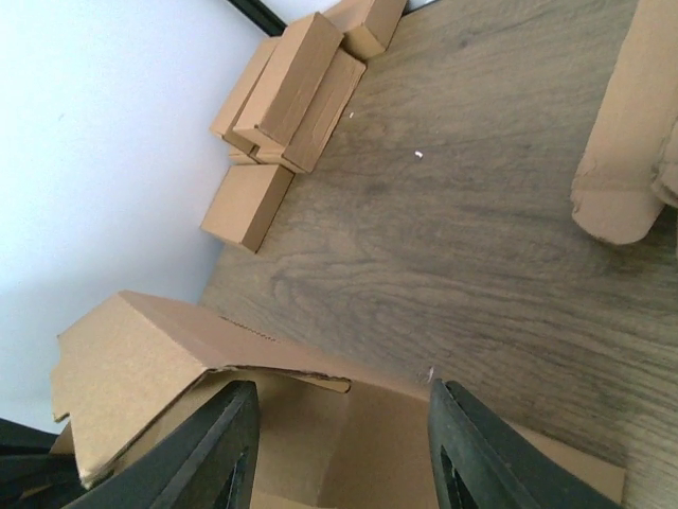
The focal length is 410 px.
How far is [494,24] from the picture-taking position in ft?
1.44

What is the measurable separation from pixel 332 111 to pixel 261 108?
0.10 m

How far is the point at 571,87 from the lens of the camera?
33.6cm

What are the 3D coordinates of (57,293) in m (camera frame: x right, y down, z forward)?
(-0.448, 0.062, 0.656)

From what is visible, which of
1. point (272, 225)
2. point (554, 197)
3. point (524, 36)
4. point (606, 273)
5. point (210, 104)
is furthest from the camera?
point (210, 104)

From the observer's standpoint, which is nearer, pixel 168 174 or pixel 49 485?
pixel 49 485

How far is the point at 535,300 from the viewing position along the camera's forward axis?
0.29 m

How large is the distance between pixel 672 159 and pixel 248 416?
28.2 cm

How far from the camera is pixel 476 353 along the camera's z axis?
303 millimetres

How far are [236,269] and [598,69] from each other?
52.3cm

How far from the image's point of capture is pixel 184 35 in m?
0.71

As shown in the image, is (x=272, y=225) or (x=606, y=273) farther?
(x=272, y=225)

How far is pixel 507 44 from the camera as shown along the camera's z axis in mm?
412

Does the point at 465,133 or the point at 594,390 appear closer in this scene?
the point at 594,390

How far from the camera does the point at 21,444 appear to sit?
0.20 meters

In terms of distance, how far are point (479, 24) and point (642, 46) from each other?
0.660ft

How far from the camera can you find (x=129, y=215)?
27.62 inches

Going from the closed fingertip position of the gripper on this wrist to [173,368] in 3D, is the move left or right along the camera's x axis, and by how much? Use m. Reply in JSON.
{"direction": "left", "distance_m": 0.041}

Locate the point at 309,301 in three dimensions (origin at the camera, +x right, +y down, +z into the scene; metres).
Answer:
(-0.031, 0.055, 0.479)

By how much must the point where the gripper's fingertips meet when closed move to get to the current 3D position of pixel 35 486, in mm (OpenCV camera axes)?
(-144, 75, 98)

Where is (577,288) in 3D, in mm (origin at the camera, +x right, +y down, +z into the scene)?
(158, 23, 268)

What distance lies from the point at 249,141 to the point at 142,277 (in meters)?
0.31

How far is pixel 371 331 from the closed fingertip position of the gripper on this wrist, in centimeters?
29.8

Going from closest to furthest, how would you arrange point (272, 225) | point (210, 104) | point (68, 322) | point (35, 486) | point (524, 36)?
point (35, 486) → point (524, 36) → point (272, 225) → point (68, 322) → point (210, 104)

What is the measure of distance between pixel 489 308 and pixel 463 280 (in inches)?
1.39

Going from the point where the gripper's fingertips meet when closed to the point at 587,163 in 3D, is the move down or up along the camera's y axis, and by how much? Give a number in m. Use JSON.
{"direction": "up", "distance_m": 0.099}

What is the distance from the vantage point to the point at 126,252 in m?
0.71
